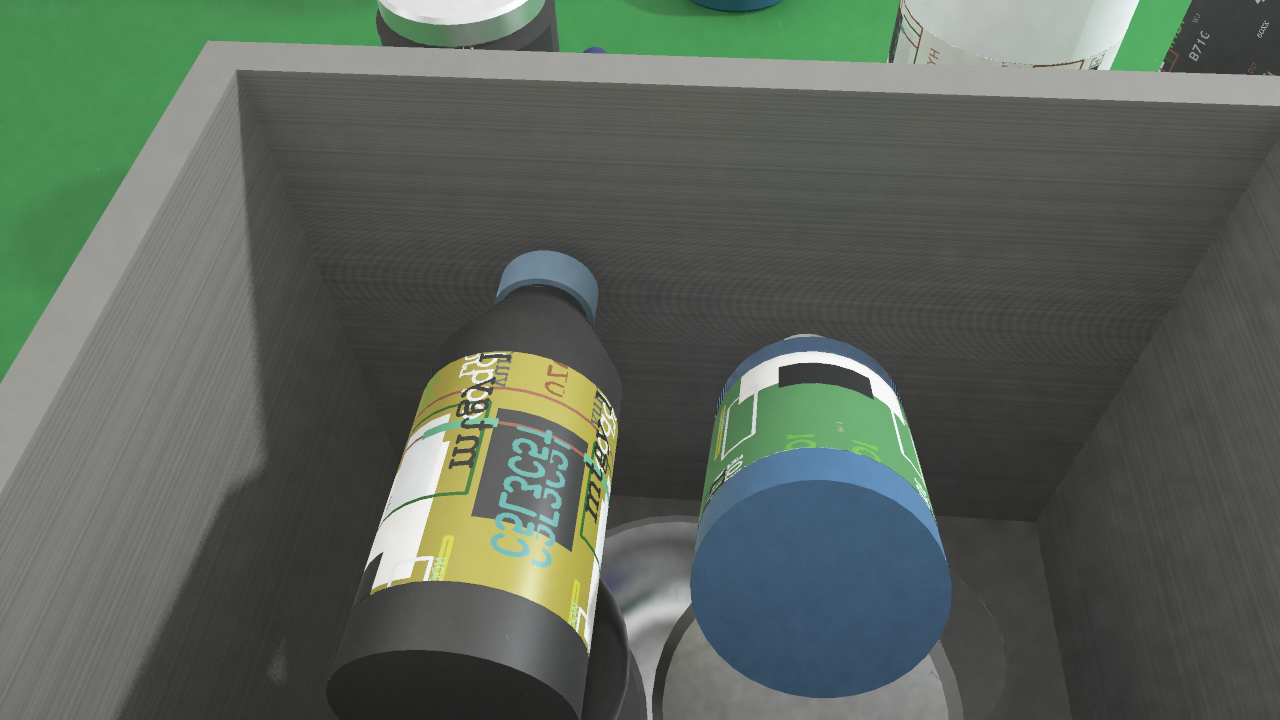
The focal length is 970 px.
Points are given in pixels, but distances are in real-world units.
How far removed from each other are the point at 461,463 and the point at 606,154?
0.10 metres

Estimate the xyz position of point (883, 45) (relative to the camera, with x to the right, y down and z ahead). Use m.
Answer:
(0.159, -0.205, 0.630)

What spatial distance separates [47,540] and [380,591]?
6.8 centimetres

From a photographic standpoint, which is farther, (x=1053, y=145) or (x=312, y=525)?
(x=312, y=525)

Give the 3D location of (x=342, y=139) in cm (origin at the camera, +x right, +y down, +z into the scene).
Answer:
(-8.5, -6.3, 27.7)

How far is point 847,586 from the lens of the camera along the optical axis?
20.7 cm

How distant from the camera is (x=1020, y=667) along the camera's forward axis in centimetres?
37.5

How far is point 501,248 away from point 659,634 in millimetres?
171

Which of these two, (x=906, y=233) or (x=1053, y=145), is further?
(x=906, y=233)

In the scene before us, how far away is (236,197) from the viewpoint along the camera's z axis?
264 millimetres

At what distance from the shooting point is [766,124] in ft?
0.85

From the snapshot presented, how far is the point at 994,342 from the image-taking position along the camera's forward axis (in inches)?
12.72

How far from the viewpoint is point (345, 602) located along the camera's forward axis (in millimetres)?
364

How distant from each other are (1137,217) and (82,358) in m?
0.27

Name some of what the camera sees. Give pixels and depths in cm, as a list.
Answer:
- bottle (493, 518): 20.2 cm

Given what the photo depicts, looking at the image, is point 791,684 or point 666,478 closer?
point 791,684

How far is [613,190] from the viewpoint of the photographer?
283 millimetres

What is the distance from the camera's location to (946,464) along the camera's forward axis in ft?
1.26
